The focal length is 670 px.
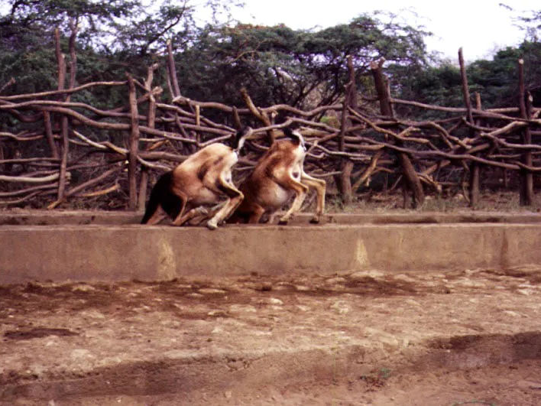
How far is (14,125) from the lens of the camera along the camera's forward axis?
12.2 m

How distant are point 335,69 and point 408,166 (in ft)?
22.1

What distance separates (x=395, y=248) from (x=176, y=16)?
9566 millimetres

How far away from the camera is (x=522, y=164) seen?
9012 mm

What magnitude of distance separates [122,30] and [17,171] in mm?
6109

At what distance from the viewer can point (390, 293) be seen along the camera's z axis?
4.88 meters

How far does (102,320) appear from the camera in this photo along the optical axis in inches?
152

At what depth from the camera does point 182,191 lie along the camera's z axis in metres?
5.82

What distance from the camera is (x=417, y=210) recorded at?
25.0 feet

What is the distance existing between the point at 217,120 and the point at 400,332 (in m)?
9.63

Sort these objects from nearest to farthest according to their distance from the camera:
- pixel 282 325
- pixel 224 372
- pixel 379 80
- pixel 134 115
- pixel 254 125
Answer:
pixel 224 372 < pixel 282 325 < pixel 134 115 < pixel 379 80 < pixel 254 125

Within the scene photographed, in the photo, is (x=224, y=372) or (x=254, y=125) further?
(x=254, y=125)

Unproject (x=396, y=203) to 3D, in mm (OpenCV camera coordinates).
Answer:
(1782, 11, 9451)

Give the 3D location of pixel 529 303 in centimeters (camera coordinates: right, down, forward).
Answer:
(177, 68, 458)

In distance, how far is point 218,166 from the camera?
5749mm

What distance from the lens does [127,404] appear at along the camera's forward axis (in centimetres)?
304

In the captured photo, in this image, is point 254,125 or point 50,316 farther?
point 254,125

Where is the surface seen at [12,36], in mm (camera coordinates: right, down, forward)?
(-5042, -3257, 13154)

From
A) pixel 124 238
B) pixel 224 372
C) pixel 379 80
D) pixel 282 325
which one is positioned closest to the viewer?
pixel 224 372

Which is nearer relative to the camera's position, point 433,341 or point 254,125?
point 433,341

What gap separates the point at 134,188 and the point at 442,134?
4193mm

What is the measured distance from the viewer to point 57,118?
787 centimetres

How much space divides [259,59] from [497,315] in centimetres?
1074
